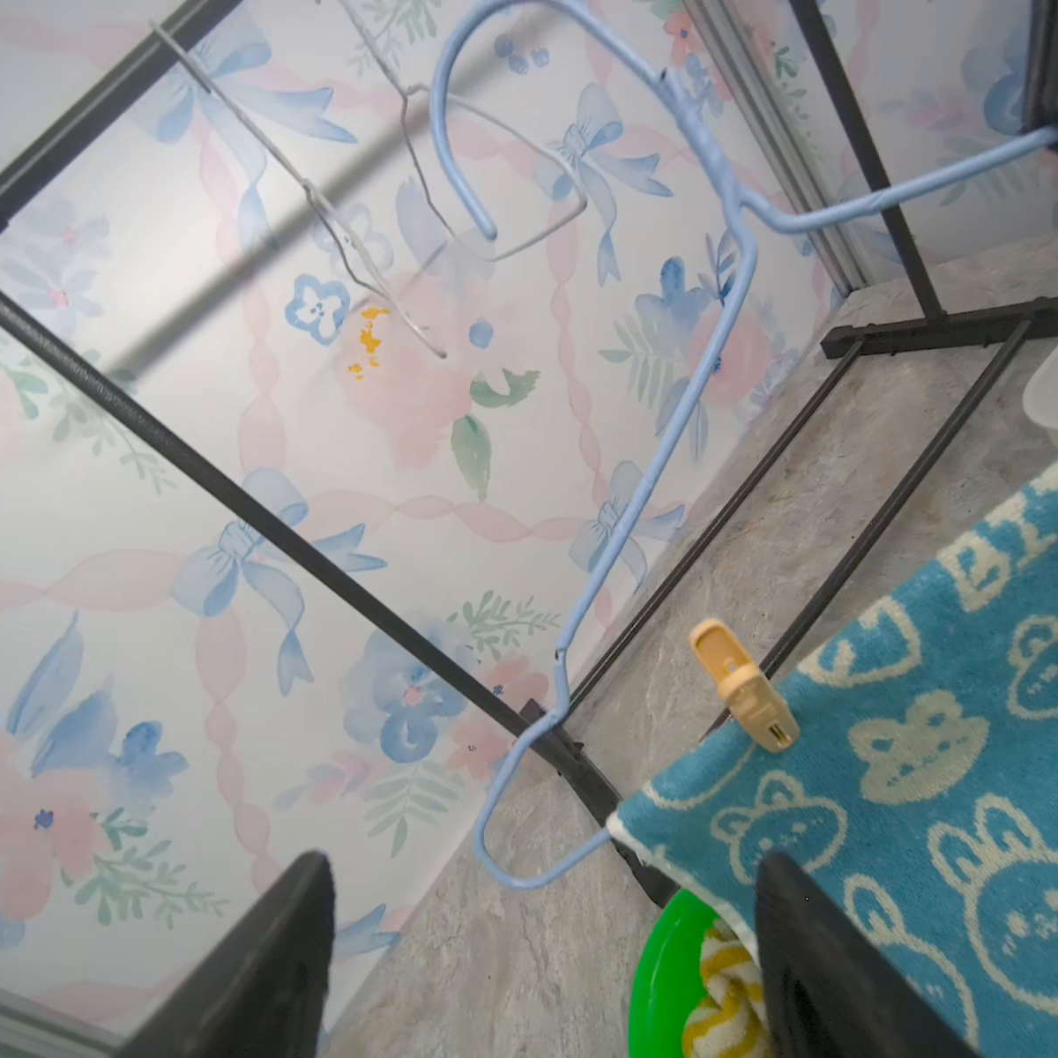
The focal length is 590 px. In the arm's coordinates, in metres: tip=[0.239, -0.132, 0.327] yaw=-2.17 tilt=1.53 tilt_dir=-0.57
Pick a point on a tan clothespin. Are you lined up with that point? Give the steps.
Tan clothespin: pixel (744, 687)
Spot straight below the gripper: below the picture
Error right in the picture: about 0.021 m
Error up in the picture: about 0.075 m
Picture right, in the arm's axes = (cos(yaw), sin(yaw)) = (cos(-2.17), sin(-2.17)) = (-0.564, -0.826)
Picture up, in the arm's axes = (-sin(yaw), cos(yaw)) = (0.826, -0.564)
Move = error right * picture right + error up * picture up = 0.021 * (-0.564, -0.826) + 0.075 * (0.826, -0.564) = (0.050, -0.060) m
Goal = tip + move = (0.239, -0.132) + (0.050, -0.060) = (0.289, -0.192) m
Length of the move = sqrt(0.050^2 + (-0.060)^2) = 0.078 m
Lined up (within 0.02 m)? 0.078 >= 0.02, so no
